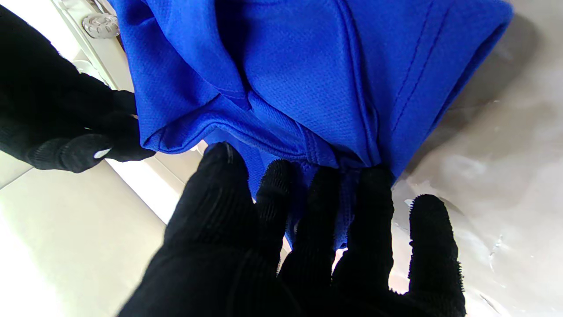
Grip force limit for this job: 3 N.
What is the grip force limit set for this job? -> The grip force limit is 3 N.
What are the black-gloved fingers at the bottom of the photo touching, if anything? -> They appear to be touching the lower edge of a blue piece of fabric.
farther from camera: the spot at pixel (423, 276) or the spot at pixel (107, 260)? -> The spot at pixel (107, 260).
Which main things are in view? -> Blue cloth, black-gloved hands, pale shiny surface
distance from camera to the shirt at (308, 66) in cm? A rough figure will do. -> 10 cm.
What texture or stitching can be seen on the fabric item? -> It has a fine woven or mesh-like texture with lines of stitching along its seams.
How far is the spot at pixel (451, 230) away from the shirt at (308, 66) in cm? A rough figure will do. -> 10 cm.
